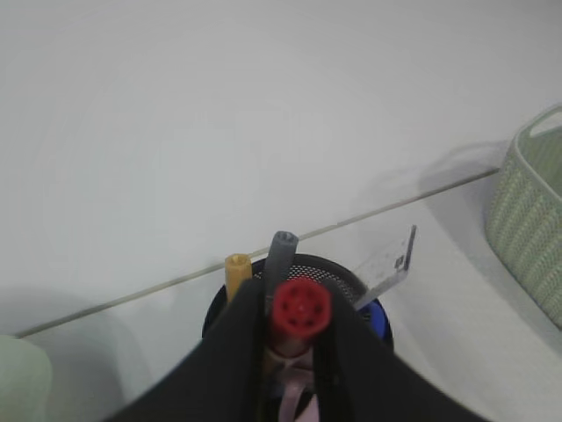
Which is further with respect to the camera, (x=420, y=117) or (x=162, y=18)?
(x=162, y=18)

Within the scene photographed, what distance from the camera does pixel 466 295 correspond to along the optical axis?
0.323 meters

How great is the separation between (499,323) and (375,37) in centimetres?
39.6

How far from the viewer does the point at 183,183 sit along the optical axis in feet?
1.260

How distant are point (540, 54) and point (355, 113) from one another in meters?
0.285

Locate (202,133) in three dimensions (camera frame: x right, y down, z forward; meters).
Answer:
(-0.079, -0.063, 0.429)

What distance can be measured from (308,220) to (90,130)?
234 millimetres

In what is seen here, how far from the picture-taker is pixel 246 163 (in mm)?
404

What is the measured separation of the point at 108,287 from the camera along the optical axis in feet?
1.029

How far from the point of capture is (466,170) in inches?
16.16

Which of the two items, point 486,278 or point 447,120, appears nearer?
point 486,278

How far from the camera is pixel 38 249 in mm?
333

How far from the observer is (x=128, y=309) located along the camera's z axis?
0.303 meters

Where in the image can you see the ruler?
(386,264)

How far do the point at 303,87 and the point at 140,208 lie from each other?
0.232 metres

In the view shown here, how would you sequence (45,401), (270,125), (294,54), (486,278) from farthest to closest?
(294,54)
(270,125)
(486,278)
(45,401)

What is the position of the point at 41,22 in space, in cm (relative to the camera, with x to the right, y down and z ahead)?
(-30.5, -22.1, 55.4)

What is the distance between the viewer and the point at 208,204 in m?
0.370

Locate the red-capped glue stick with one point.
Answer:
(299,307)
